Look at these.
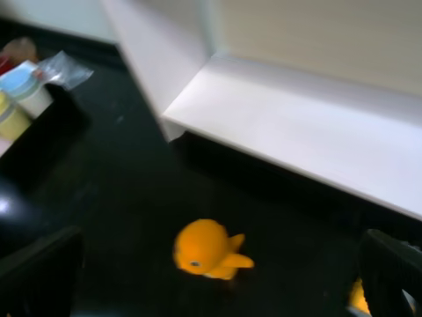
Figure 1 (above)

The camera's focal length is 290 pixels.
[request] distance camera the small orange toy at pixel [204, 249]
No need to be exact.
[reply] 14 in.
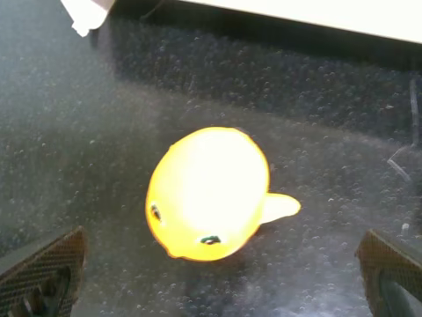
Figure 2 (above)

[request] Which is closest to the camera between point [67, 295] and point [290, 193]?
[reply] Point [67, 295].
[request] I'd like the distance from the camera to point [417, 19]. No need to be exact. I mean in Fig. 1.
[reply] 14 in.
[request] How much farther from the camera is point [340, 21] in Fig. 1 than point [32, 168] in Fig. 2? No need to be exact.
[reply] 5 in.
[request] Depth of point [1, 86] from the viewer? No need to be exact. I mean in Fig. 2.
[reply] 13 in.
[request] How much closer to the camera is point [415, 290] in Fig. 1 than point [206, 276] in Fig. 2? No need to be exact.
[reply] 7 in.
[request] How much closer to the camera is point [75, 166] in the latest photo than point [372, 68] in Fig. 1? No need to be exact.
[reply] 6 in.
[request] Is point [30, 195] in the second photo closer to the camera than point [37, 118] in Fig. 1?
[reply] Yes.
